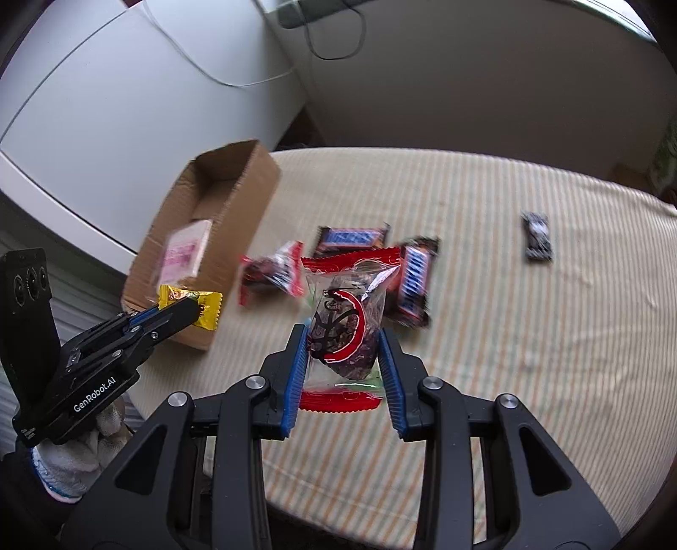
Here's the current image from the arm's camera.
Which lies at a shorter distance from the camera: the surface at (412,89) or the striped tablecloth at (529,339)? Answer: the striped tablecloth at (529,339)
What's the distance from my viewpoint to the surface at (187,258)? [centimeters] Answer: roughly 27.5 centimeters
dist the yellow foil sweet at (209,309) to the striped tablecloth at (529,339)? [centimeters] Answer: roughly 24.3 centimeters
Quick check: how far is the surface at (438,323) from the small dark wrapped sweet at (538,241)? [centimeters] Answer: roughly 12.1 centimeters
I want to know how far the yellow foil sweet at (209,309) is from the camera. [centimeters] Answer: roughly 15.9 centimeters
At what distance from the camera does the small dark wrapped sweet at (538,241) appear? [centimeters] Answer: roughly 18.4 centimeters
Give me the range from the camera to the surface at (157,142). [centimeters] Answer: roughly 33.1 centimeters
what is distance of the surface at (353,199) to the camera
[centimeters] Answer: roughly 27.7 centimeters
